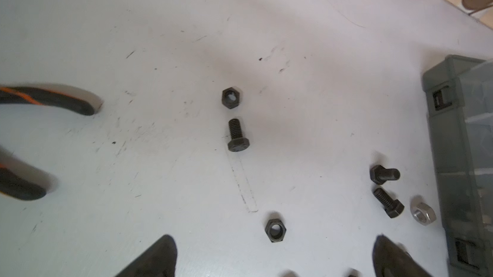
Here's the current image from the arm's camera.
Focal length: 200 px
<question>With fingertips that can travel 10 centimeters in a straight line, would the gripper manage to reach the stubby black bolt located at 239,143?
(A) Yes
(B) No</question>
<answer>B</answer>
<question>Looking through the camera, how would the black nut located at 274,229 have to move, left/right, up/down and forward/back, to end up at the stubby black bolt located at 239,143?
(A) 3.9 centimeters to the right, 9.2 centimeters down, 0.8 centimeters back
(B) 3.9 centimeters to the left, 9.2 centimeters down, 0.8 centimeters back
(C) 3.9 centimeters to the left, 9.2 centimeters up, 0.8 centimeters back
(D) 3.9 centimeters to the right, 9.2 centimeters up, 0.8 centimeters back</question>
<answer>C</answer>
